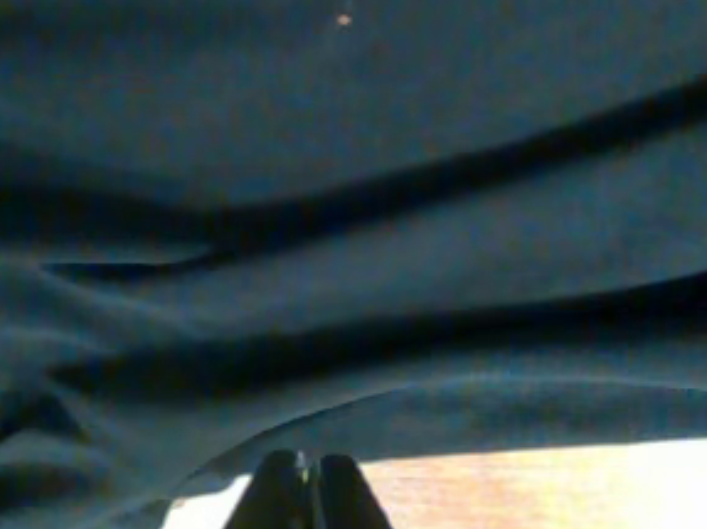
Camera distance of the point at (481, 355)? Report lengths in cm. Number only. 25.9
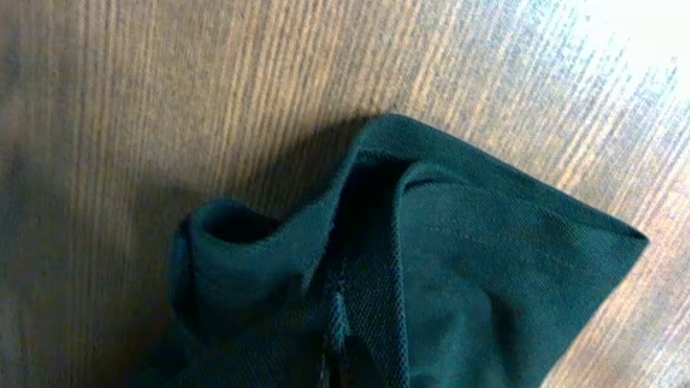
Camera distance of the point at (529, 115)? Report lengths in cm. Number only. 14.8
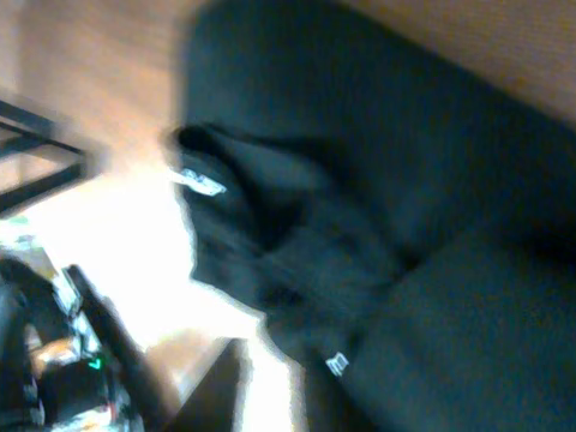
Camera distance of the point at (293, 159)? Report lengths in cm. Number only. 19.3
